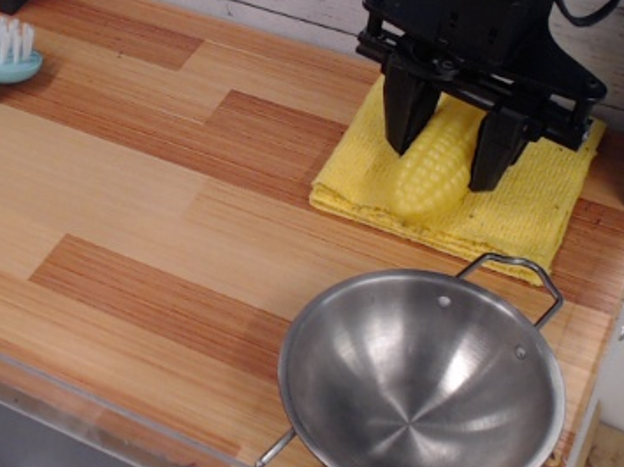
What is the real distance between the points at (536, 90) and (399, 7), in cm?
6.4
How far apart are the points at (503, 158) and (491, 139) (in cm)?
1.0
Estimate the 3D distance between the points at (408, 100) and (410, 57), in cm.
1.9
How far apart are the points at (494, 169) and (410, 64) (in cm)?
5.5
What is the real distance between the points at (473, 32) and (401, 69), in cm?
3.9
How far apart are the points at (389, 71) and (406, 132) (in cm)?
3.2
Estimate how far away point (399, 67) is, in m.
0.434
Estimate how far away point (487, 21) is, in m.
0.397
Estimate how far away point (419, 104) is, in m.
0.452
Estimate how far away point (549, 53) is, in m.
0.414
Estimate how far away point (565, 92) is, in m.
0.399
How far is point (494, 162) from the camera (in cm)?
43.3
